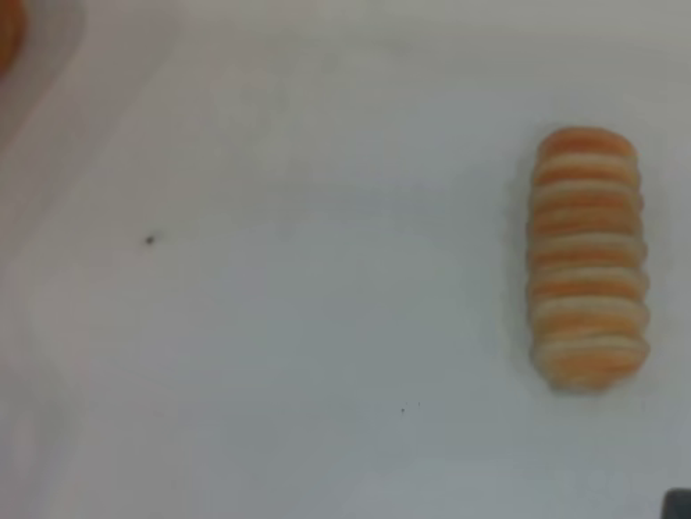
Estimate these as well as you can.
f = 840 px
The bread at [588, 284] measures 6.0 cm across.
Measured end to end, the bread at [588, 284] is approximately 14.2 cm.
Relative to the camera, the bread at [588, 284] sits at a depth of 42.8 cm.
